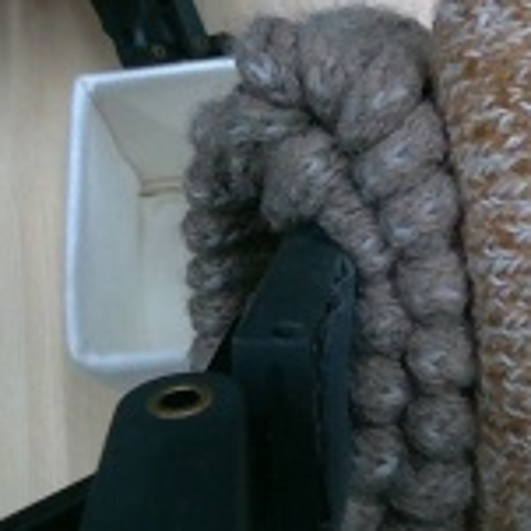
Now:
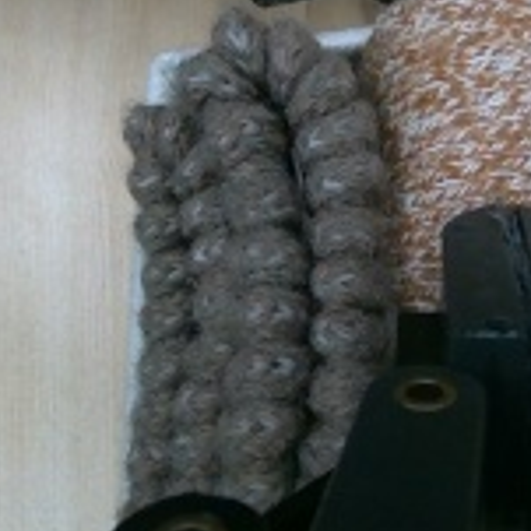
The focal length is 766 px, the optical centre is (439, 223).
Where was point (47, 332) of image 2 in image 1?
out of view
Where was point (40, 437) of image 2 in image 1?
out of view
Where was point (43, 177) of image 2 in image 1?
out of view
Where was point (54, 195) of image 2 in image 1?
out of view
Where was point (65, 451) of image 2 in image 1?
out of view
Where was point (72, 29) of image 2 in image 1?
out of view
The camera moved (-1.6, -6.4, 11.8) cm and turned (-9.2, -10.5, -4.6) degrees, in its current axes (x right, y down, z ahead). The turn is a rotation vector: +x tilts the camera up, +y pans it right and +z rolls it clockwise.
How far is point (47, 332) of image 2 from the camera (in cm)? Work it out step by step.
In image 1: out of view, so can't triangulate
Depth by eye: about 22.4 cm
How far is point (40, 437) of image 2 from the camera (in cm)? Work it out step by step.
In image 1: out of view, so can't triangulate
Depth by eye: about 22.0 cm
